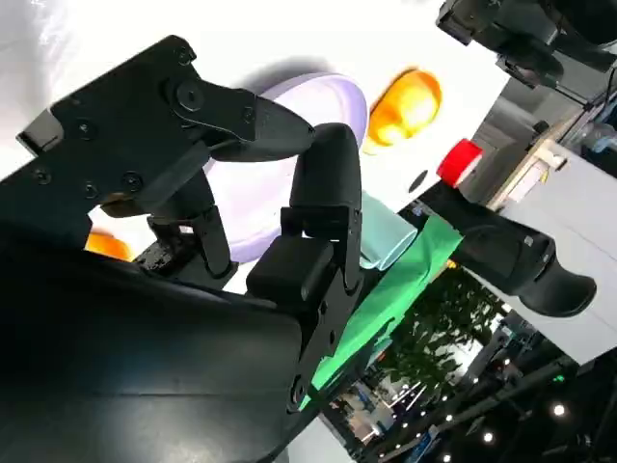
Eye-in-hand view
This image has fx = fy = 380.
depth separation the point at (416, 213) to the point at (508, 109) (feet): 4
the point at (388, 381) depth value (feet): 14
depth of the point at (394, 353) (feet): 14
